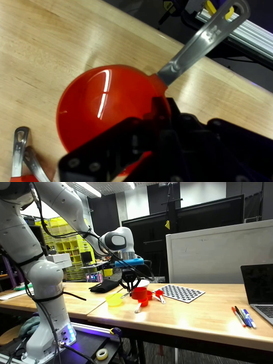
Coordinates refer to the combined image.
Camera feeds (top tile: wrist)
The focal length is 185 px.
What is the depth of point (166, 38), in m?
0.261
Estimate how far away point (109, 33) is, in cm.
25.9
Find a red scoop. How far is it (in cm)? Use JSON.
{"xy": [107, 101], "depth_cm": 18.0}
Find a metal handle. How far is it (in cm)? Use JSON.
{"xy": [204, 41], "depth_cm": 14.4}
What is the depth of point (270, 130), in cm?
28.5
